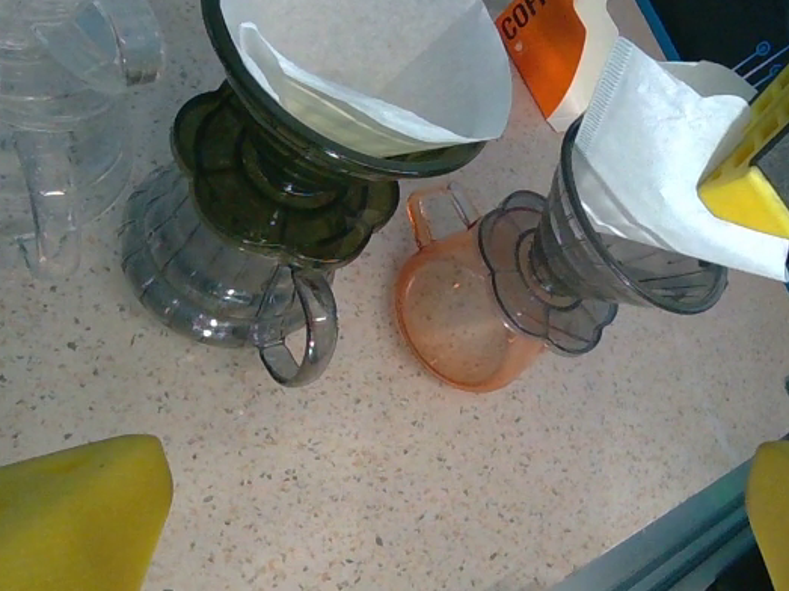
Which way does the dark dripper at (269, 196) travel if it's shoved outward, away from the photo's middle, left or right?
left
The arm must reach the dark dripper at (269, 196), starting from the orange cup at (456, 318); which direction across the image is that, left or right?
left
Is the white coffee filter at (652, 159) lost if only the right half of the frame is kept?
no
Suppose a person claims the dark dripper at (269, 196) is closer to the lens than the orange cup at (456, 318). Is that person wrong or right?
right
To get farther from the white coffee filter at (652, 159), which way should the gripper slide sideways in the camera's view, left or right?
left
